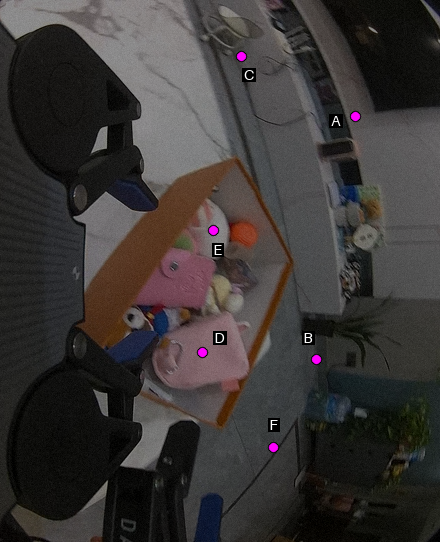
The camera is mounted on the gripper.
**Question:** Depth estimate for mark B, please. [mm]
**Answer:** approximately 2013 mm

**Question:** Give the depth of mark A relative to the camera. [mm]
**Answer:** approximately 1130 mm

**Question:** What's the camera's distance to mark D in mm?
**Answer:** approximately 303 mm

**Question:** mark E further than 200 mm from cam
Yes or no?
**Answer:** yes

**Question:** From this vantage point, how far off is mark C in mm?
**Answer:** approximately 1136 mm

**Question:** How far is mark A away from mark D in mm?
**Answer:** approximately 1592 mm

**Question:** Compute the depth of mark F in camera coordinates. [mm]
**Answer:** approximately 1505 mm

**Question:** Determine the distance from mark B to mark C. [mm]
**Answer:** approximately 2400 mm

